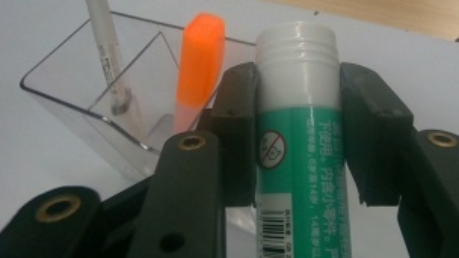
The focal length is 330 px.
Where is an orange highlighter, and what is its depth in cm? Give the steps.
Position in the image: (204, 32)
Opposite edges: (195, 119), (206, 14)
Apparent size = √((206 − 195)² + (119 − 14)²) = 106 px
Physical size ≈ 5.1 cm
Depth = focal length × physical size / apparent size = 330 × 5.1 / 106 = 15.9 cm
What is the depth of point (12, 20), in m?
0.381
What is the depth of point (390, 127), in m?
0.074
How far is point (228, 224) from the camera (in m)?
0.202
